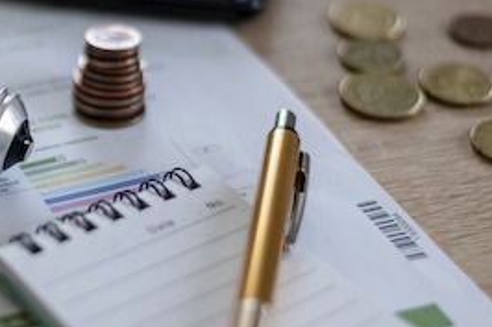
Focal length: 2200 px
Operator: Between the pen @ <261, 279> and the copper coin @ <110, 93>, which is at greater depth?
Robot: copper coin
Operator: The pen clip @ <298, 198> is how far from the camera? (in centimeters) Number only.
Robot: 60.5
Operator: how long the copper coin @ <110, 93> in real life
(in centimeters) Number only.
Robot: 2.1
Operator: What's the depth to the gold pen barrel @ <270, 213>? (in centimeters) Number only.
Robot: 58.0
Operator: How wide is the gold pen barrel @ <270, 213> from the gripper's point of view? (in centimeters) Number only.
Robot: 0.9
